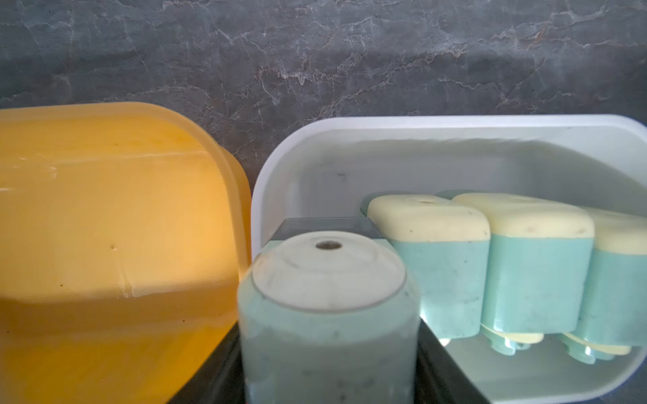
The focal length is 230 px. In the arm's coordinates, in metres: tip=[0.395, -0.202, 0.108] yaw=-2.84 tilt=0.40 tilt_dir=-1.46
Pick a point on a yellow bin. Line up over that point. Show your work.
Yellow bin: at (124, 194)
Where the gripper would land: (317, 252)
Offset right in the image ≈ -0.147 m
Offset up in the image ≈ 0.047 m
Image right, in the arm's axes = (cos(yaw), sin(yaw)) = (cos(-2.84), sin(-2.84)) = (-0.955, -0.297)
Image up, in the arm's axes = (-sin(yaw), cos(yaw)) = (0.297, -0.955)
Move = offset right · image right + offset up · image up = -0.147 · (-0.955, -0.297) + 0.047 · (0.297, -0.955) = (0.154, -0.001) m
New position = tip + move = (0.395, -0.202) + (0.154, -0.001) = (0.549, -0.203) m
Length of the move = √(0.154² + (-0.001)²) = 0.154 m
Lined up to begin with (within 0.02 m)? 0.154 ≥ 0.02, so no
